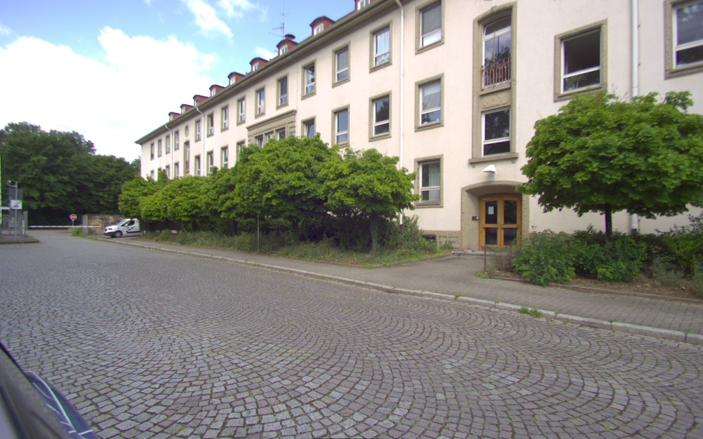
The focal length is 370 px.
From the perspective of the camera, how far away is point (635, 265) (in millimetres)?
8102

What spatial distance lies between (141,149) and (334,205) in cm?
4668

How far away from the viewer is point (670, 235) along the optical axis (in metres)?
10.0

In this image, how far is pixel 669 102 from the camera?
7.21 metres

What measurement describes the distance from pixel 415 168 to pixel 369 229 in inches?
159

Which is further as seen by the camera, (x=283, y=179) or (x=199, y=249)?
(x=199, y=249)

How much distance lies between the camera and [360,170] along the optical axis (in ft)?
39.8

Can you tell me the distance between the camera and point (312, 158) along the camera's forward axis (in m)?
15.0

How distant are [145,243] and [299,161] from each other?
1943 centimetres

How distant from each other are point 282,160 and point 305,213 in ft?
7.53

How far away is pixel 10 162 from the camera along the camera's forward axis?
68.8 meters

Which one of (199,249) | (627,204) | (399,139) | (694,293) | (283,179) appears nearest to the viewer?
(694,293)

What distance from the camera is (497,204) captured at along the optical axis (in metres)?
18.1

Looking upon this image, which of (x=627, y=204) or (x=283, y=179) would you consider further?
(x=283, y=179)

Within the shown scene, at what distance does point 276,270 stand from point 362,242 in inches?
148

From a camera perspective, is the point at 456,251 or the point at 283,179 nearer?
the point at 283,179

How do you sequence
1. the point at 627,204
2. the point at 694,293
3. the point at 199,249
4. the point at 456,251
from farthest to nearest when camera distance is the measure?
the point at 199,249, the point at 456,251, the point at 627,204, the point at 694,293

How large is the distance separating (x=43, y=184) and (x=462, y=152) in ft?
272

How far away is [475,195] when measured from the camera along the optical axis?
598 inches

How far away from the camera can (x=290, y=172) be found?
46.9ft

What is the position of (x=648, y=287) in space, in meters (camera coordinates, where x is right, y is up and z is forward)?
(6.29, -1.40, 7.60)

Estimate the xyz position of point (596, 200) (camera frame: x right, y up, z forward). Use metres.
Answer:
(5.52, 0.38, 8.07)

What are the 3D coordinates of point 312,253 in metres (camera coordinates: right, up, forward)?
(-1.29, -1.33, 14.09)
